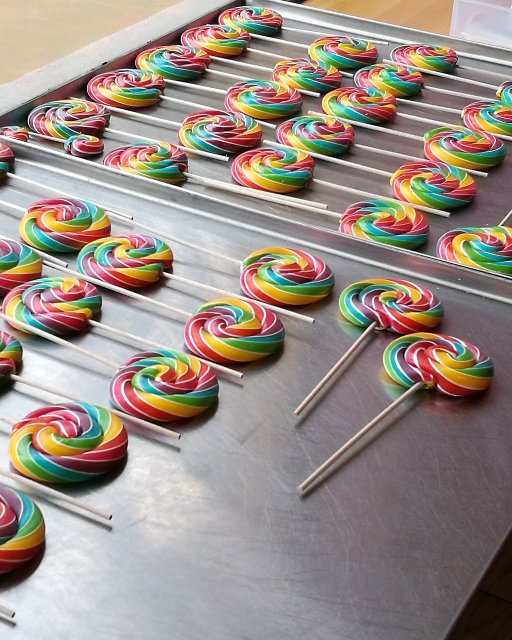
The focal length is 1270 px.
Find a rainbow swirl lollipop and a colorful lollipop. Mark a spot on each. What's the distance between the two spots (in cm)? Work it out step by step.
Rainbow swirl lollipop: at (68, 443), depth ≈ 68.6 cm
Colorful lollipop: at (383, 315), depth ≈ 79.0 cm
Difference in the image plane ≈ 19.4 cm
Depth difference = 79.0 - 68.6 = 10.4 cm
Straight-line distance = √(difference in the image plane² + depth difference²) = √(19.4² + 10.4²) = 22.0 cm
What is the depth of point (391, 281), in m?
0.819
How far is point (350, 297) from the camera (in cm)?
80.7
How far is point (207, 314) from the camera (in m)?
0.785
